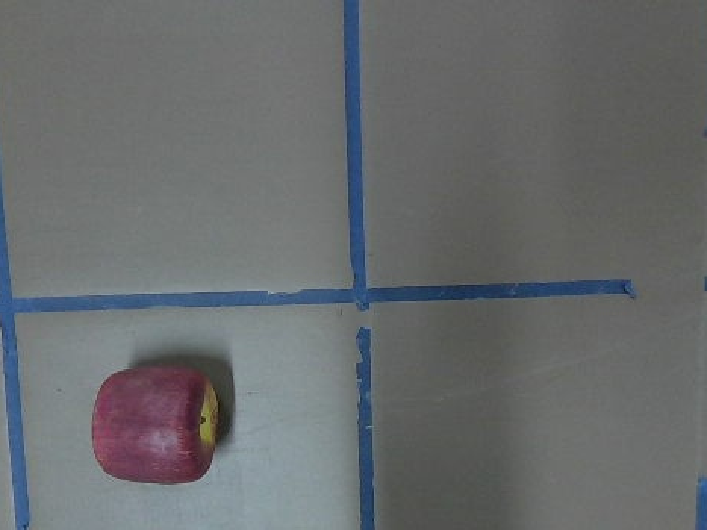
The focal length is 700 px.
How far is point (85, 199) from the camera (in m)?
0.462
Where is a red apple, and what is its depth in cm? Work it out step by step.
Pixel: (156, 426)
Opposite edges: (91, 425), (218, 425)
Span in pixels = 218 - 91 = 127 px
Physical span ≈ 7.7 cm
Distance from the camera = focal length * physical span / span in pixels = 700 * 7.7 / 127 = 42.4 cm
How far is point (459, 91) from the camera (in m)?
0.460
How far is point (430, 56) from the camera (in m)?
0.457
